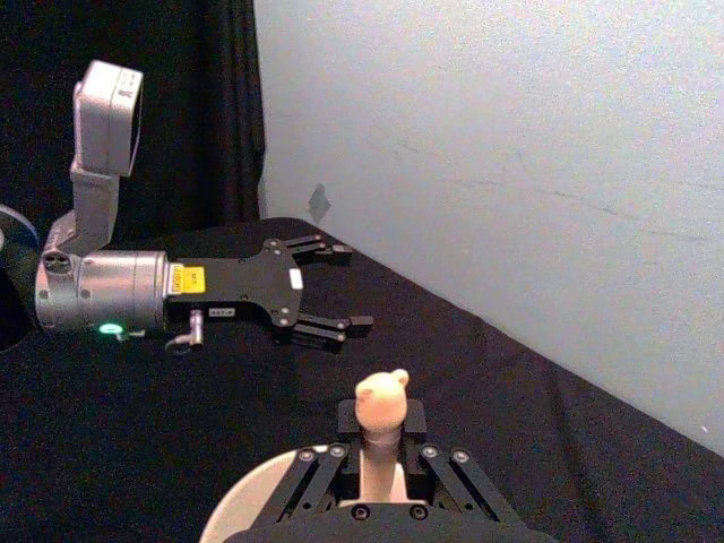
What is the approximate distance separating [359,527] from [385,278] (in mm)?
561

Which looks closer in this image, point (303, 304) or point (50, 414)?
point (50, 414)

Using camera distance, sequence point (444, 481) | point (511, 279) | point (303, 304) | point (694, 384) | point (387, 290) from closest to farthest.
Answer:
point (444, 481) → point (694, 384) → point (511, 279) → point (303, 304) → point (387, 290)

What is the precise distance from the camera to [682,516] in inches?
12.85

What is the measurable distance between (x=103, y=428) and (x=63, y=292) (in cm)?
14.1

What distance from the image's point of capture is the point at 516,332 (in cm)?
53.2

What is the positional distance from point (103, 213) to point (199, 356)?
0.243 meters

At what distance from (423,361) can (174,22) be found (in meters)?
0.743

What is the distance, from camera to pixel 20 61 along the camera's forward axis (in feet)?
2.283

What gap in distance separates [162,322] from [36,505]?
0.469 feet

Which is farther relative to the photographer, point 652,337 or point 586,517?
point 652,337

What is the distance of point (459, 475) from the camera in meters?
0.127

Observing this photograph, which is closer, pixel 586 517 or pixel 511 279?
pixel 586 517

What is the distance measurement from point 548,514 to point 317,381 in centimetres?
22.5

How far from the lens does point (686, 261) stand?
14.90 inches

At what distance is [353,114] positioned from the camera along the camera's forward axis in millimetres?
682

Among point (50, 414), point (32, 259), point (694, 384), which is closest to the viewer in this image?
point (32, 259)

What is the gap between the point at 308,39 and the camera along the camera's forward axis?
72.5 cm

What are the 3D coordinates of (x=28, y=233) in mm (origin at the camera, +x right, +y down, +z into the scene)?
(-232, -27, 310)

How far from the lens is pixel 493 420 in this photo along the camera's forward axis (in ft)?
1.333

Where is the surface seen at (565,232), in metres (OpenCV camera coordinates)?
(0.213, -0.041, 0.459)

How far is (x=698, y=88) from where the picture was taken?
34.5 centimetres

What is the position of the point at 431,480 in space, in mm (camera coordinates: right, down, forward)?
(21, 60, 128)
